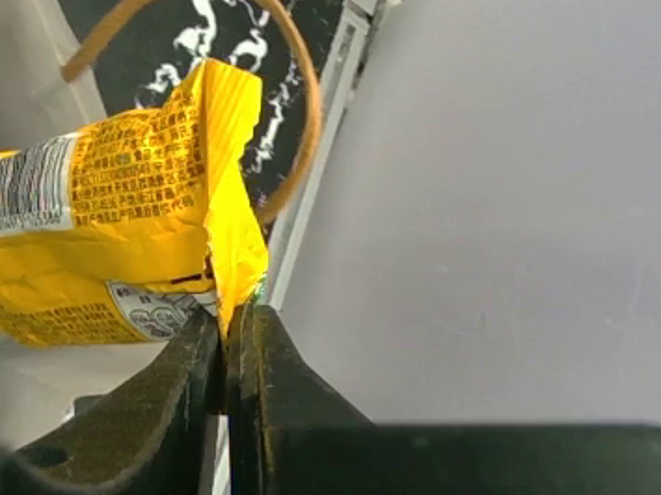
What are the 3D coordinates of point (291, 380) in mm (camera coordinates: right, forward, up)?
(-5, 99, -18)

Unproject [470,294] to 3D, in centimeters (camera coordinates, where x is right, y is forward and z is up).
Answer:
(7.6, 41.0, -2.6)

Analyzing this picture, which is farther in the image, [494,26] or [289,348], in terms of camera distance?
[494,26]

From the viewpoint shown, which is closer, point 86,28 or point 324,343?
point 86,28

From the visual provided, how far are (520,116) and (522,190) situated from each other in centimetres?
5.6

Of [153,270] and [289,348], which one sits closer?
[289,348]

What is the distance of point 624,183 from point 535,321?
80 millimetres

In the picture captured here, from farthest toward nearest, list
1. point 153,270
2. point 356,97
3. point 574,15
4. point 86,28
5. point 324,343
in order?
point 356,97, point 324,343, point 574,15, point 86,28, point 153,270

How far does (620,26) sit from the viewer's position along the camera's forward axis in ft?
1.375

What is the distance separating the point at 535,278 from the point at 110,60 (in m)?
0.271

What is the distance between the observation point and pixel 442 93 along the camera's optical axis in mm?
514

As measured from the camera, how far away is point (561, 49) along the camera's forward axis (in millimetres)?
446

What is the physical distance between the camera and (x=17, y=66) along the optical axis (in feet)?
0.746

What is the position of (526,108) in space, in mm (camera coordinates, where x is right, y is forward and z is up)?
(116, 445, 83)

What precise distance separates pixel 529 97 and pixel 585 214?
103 mm

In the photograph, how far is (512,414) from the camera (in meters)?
0.361

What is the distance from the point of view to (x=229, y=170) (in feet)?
0.428

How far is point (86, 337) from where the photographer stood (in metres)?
0.167

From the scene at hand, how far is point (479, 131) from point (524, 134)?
3.8cm

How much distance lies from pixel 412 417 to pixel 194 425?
0.333 m

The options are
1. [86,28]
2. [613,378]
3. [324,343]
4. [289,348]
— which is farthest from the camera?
[324,343]

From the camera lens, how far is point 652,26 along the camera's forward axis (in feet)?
1.318

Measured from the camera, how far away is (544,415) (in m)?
0.348
